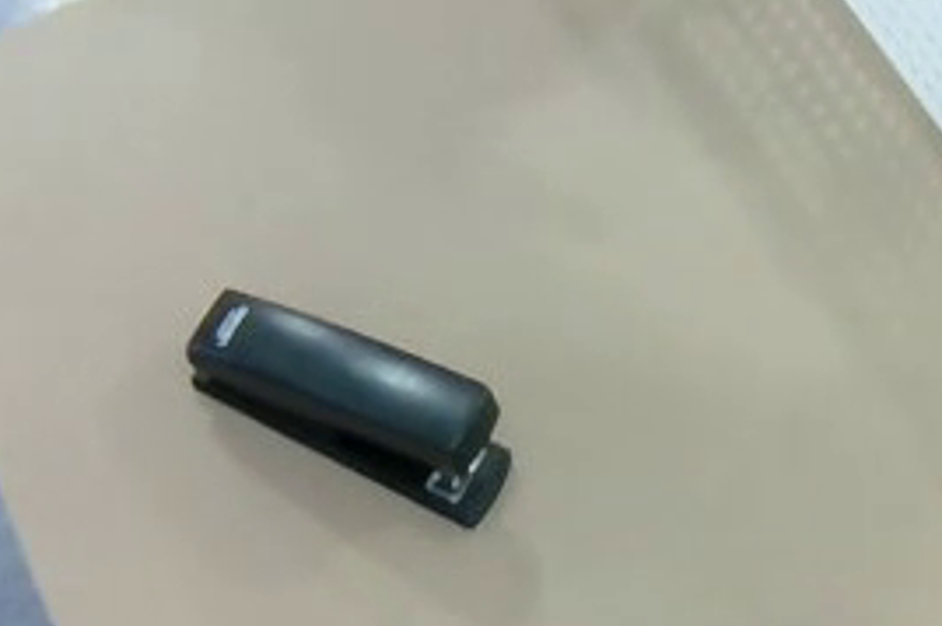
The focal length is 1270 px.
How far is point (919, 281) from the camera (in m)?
0.53
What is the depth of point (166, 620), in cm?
42.3
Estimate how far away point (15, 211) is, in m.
0.47
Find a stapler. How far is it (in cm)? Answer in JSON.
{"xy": [348, 407], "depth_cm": 40.6}
